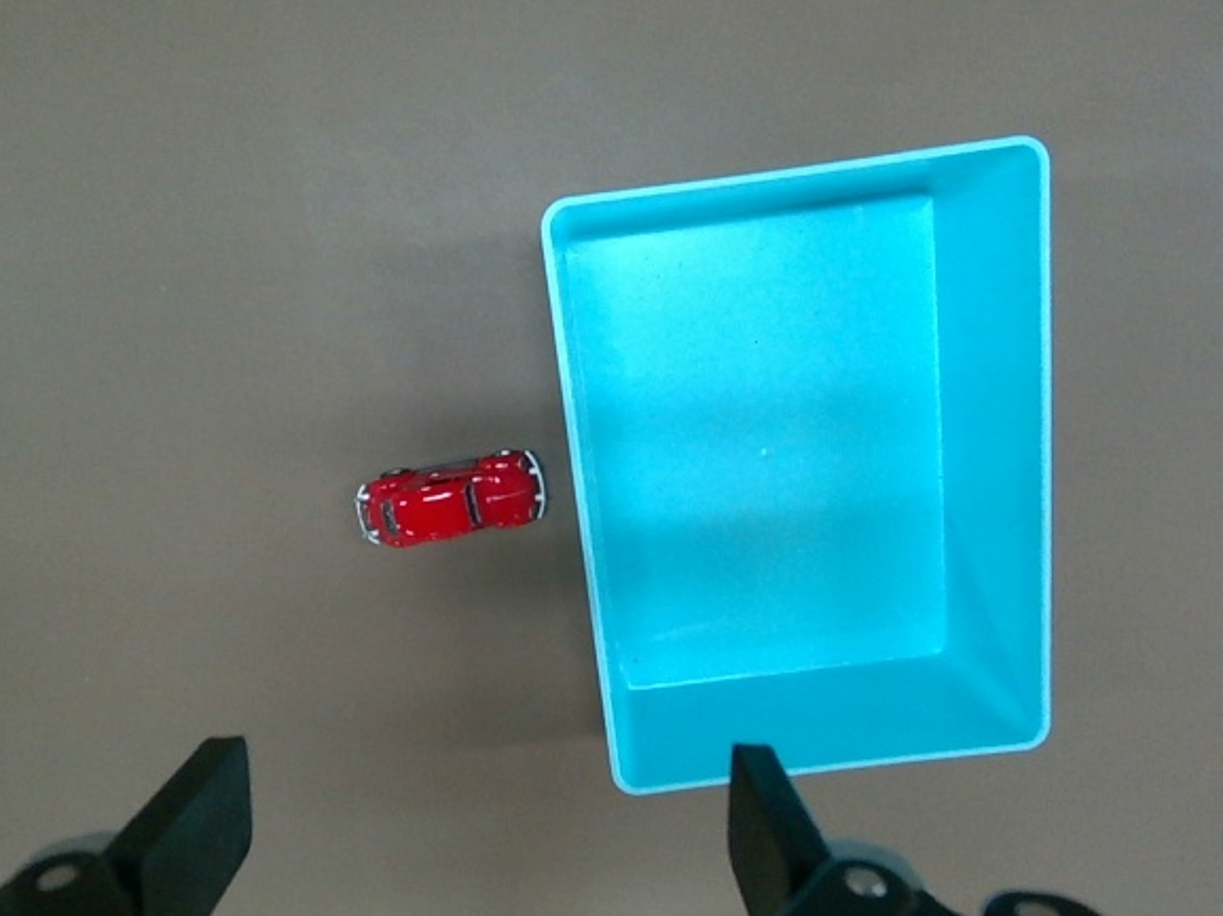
The length of the red toy at <451, 498> is about 115 mm.
The width of the red toy at <451, 498> is 44 mm.
